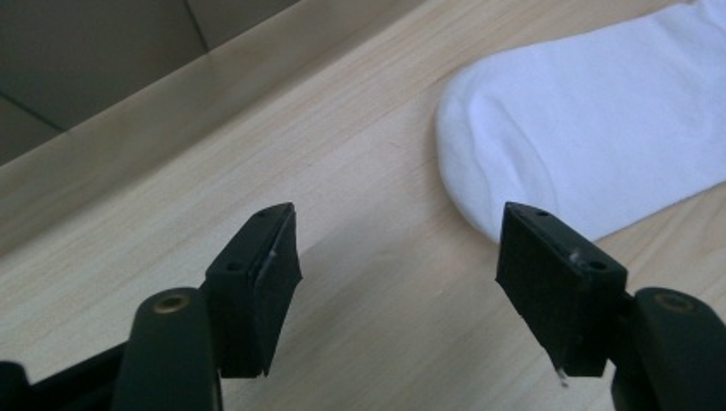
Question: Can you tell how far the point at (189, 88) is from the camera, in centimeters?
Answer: 14.4 centimeters

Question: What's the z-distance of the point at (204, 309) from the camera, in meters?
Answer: 0.064 meters

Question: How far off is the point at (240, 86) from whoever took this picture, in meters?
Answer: 0.147 meters

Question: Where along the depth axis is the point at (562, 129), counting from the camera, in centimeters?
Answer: 15.8 centimeters

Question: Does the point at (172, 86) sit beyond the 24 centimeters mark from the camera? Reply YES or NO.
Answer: NO

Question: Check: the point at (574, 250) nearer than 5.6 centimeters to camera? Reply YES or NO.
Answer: NO

